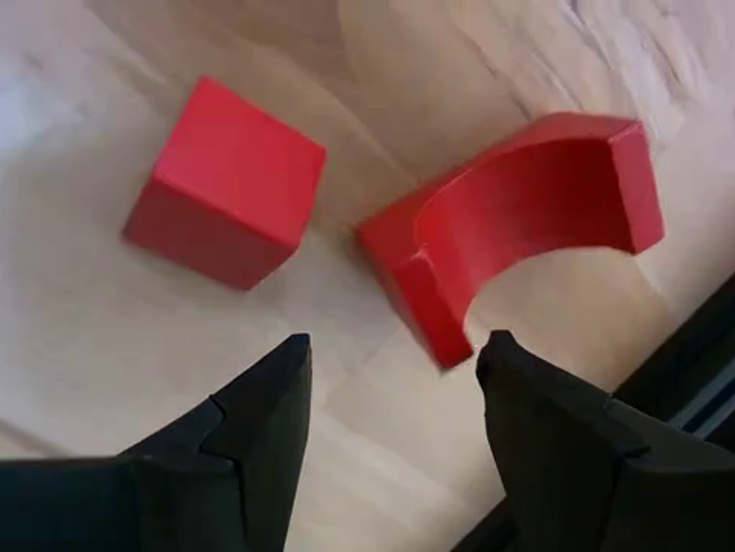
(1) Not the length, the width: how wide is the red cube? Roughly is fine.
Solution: 3 centimeters
